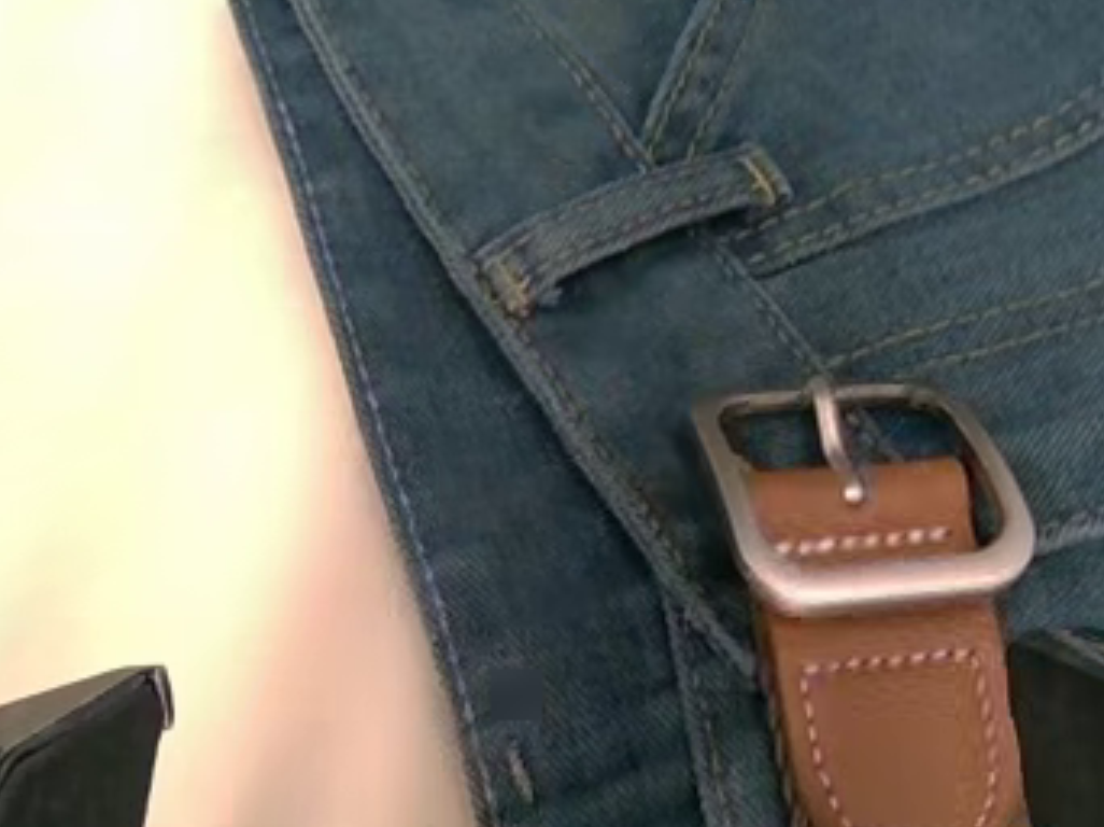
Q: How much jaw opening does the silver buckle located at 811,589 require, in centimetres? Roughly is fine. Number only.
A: 4
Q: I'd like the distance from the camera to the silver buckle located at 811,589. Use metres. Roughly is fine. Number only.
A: 0.15
